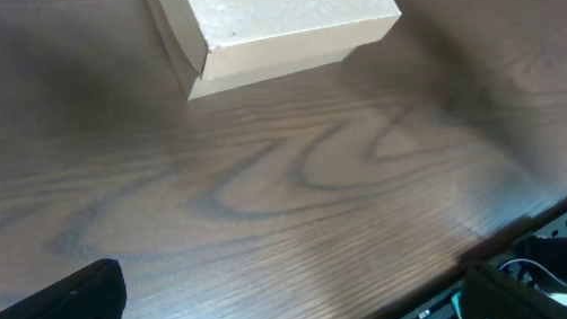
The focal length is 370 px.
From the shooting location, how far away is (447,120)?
48.2cm

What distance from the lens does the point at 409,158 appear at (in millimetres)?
441

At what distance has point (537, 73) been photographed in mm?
594

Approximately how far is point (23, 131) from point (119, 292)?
26.0cm

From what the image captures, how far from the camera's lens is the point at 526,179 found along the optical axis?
0.518 m

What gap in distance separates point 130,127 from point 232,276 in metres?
0.159

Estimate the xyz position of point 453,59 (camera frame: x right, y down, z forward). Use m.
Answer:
(0.244, -0.145, 0.518)

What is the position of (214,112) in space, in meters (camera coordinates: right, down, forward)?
(-0.068, -0.046, 0.358)

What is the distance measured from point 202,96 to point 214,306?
19.2 cm

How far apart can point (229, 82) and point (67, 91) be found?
0.139m

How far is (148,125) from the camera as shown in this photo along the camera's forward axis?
13.00 inches

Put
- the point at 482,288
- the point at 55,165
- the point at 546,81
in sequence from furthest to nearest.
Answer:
the point at 546,81
the point at 55,165
the point at 482,288

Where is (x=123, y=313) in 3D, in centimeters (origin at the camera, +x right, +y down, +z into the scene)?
(-12.5, 12.1, 29.0)

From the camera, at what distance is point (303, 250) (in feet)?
1.182

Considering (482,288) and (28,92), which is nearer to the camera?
(482,288)

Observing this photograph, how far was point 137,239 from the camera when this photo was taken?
30.6 centimetres

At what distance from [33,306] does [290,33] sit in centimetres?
25.3

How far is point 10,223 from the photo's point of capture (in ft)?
0.902

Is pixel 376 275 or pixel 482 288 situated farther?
pixel 376 275

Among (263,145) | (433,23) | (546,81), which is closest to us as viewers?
(263,145)

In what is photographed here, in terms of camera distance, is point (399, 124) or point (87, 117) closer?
point (87, 117)

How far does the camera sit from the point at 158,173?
324 mm

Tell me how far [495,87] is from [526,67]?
4.07 inches
